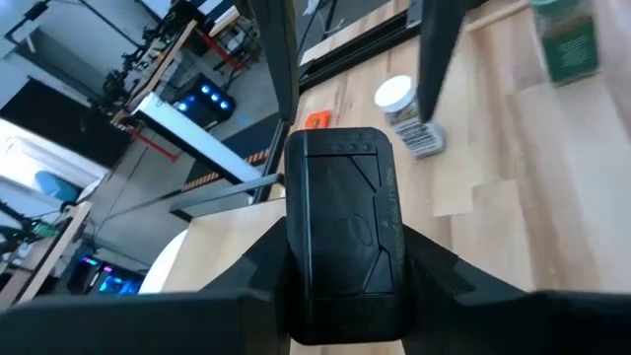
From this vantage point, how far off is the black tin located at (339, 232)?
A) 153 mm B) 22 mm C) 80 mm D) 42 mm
C
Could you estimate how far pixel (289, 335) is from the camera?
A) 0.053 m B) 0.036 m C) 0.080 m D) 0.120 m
C
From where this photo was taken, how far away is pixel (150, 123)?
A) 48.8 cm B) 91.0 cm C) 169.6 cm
C
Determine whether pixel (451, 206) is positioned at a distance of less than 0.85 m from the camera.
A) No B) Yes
B
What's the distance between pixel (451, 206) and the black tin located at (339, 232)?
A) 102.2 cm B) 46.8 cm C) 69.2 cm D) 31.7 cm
D
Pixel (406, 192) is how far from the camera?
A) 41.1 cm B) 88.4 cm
A
